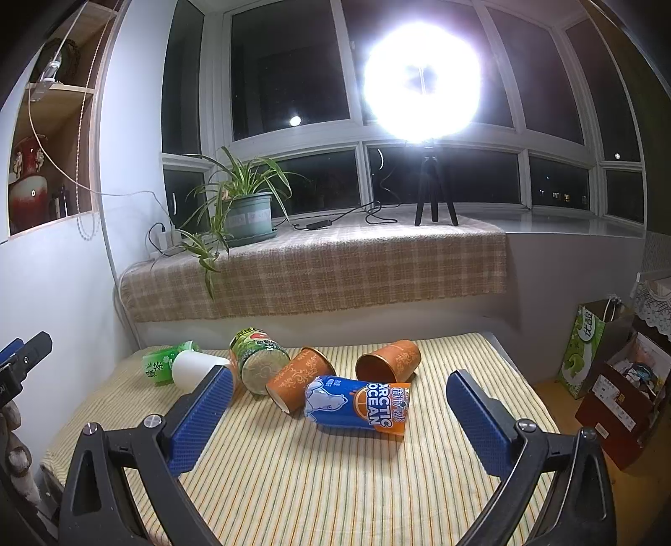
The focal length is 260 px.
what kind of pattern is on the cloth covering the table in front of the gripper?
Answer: thin vertical stripes
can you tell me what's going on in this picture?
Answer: a gripper is open over a cloth-covered table with several cups lying on it, in front of a windowsill with a potted plant and a bright lamp.
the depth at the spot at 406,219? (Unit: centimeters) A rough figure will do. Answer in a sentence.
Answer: The spot at 406,219 appears at a camera distance of 67 centimeters.
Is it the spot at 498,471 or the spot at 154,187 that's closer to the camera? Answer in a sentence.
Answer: Measured from the camera, the closer of the spot at 498,471 and the spot at 154,187 is the spot at 498,471.
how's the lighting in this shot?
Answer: a very bright lamp by the window is blown out to white, while it's dark outside.
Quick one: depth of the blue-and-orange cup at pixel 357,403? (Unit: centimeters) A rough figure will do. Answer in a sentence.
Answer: The z-distance from the camera to the blue-and-orange cup at pixel 357,403 is 28 centimeters.
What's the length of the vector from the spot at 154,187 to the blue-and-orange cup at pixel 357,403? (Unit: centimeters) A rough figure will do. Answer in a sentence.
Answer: The real-world distance between the spot at 154,187 and the blue-and-orange cup at pixel 357,403 is approximately 94 centimeters.
